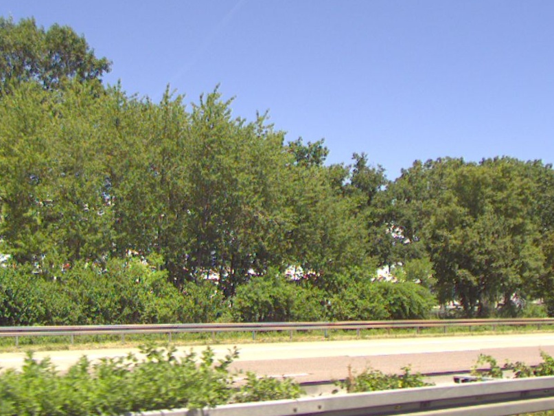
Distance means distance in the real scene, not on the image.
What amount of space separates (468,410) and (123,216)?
27.4 metres

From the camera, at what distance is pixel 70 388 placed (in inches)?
140

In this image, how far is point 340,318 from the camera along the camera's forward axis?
101 ft

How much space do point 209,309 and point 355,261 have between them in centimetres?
1057

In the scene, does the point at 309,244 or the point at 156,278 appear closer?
the point at 156,278

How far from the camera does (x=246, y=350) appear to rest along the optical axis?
18750 mm

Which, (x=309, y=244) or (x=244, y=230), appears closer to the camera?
(x=244, y=230)

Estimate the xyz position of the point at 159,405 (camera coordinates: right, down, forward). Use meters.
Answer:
(-0.69, 1.12, 3.89)

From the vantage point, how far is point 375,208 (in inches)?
2005

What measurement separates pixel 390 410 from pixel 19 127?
92.4 feet

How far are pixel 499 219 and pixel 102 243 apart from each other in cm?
2465

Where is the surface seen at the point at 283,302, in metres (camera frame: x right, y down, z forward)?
(0.27, 4.36, 32.86)

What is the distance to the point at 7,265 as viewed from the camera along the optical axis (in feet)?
81.0

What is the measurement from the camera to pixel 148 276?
1111 inches

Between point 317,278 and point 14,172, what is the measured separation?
1653 cm

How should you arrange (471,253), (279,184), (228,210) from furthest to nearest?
(471,253) > (279,184) > (228,210)

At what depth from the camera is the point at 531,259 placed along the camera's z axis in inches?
1712

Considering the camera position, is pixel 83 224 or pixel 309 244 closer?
pixel 83 224

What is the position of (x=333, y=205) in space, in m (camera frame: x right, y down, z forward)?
(2.83, -0.05, 36.66)

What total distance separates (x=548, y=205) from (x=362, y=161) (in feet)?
59.4

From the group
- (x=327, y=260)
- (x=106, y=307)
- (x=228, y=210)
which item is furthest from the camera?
(x=327, y=260)

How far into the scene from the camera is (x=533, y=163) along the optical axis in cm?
6713

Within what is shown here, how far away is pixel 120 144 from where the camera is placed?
1200 inches
